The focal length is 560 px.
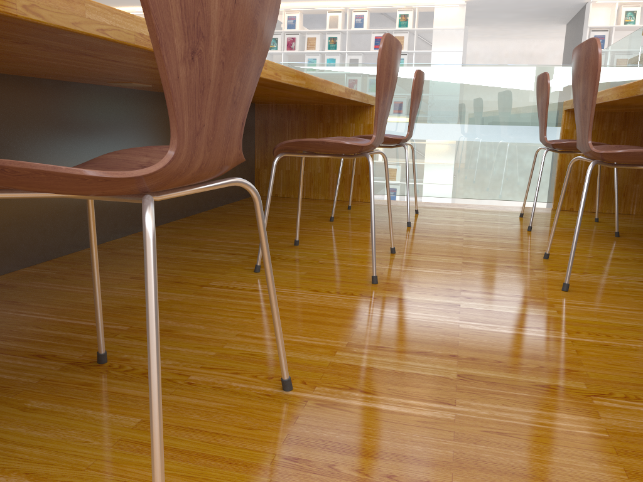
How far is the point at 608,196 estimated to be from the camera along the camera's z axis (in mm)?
3095

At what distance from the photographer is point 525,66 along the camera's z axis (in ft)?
10.2

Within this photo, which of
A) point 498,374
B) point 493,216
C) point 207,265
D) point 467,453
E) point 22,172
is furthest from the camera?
point 493,216

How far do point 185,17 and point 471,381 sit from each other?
0.76 meters

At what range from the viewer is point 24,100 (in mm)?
1611

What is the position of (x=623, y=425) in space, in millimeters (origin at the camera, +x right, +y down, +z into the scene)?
(468, 286, 861)

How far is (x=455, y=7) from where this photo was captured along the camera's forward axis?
27.8 ft

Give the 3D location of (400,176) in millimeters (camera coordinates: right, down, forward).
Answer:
(474, -391, 3350)

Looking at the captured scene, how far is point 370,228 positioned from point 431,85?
120 cm

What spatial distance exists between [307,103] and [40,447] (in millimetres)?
2575

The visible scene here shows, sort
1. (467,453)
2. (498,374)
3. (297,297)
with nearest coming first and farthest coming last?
1. (467,453)
2. (498,374)
3. (297,297)

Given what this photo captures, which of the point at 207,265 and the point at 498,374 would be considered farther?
the point at 207,265

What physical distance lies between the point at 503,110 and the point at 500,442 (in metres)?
2.70

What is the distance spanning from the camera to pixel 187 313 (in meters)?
1.31

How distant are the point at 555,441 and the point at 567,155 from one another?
2632 mm

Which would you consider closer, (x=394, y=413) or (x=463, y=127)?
(x=394, y=413)

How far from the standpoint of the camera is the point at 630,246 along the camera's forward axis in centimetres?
221

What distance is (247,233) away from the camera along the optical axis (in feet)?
7.48

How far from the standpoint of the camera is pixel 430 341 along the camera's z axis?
3.88ft

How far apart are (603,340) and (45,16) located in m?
1.20

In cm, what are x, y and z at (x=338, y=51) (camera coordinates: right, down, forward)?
(28, -306, 898)

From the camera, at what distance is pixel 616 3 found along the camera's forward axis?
26.0 ft
